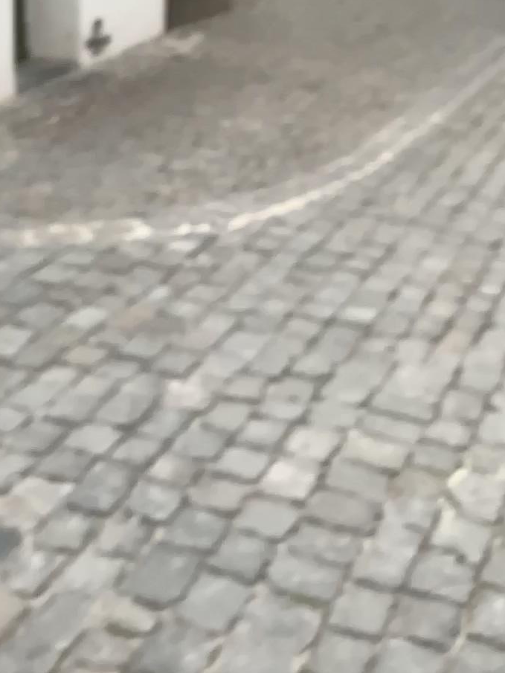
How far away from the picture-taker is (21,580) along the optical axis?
246 cm

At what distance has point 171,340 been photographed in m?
3.50

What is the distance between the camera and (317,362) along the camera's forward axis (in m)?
3.42

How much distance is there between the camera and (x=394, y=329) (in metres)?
3.67

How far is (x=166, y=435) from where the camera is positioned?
3.00 meters

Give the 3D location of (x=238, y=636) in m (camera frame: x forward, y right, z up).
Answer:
(2.35, -0.03, -0.56)

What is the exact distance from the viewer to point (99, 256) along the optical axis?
159 inches

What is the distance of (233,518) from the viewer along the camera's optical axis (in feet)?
8.80

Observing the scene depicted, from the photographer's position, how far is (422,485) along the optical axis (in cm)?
285

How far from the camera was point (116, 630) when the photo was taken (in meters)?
2.34
